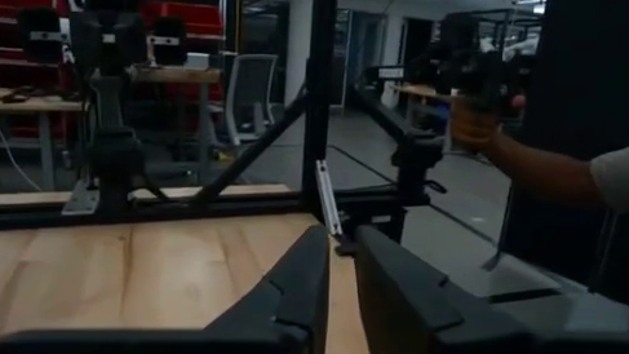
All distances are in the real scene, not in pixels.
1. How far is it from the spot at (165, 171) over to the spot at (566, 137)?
About 7.9ft
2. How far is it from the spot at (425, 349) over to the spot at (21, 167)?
About 12.2ft
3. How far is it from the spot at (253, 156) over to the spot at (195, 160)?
About 7.9ft
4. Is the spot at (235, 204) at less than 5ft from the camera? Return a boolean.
True
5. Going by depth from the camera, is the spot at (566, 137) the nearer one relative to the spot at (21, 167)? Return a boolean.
True
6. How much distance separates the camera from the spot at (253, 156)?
About 2.6ft
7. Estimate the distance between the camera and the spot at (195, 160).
About 10.1ft
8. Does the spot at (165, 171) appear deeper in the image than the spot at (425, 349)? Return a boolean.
True
